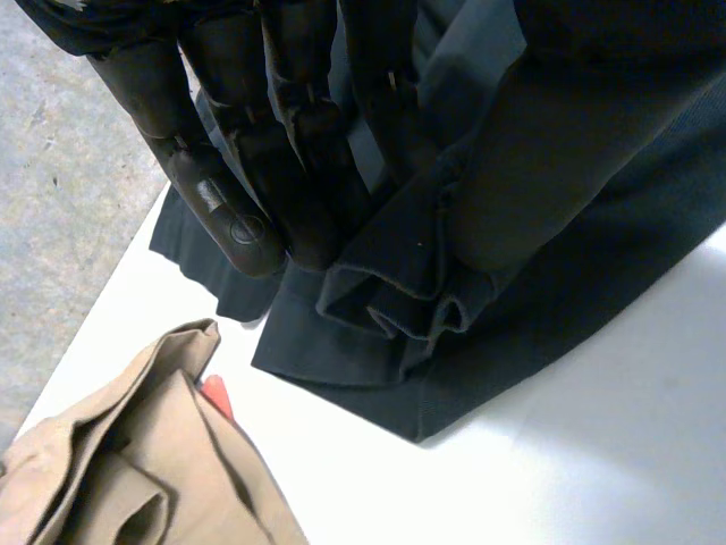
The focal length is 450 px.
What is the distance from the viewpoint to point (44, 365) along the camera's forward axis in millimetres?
540

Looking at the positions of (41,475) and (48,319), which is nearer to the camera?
(41,475)

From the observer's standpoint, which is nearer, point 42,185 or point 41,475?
point 41,475

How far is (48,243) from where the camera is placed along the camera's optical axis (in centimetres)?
50.9

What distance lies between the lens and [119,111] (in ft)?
1.691

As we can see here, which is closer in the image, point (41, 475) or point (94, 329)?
point (41, 475)

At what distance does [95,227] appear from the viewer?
532 mm

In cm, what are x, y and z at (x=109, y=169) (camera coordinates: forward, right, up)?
(52.5, -30.2, 12.7)

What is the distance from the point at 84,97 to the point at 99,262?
19.1 centimetres

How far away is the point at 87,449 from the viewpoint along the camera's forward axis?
0.197m

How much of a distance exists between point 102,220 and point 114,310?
12.0cm

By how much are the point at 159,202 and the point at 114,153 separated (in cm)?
7.3

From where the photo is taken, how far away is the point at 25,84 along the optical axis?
18.20 inches

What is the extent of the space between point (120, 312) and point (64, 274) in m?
0.121

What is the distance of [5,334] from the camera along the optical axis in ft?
1.669

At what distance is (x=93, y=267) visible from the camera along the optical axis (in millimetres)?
542

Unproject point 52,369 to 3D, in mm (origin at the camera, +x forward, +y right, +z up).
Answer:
(545, -385, -115)
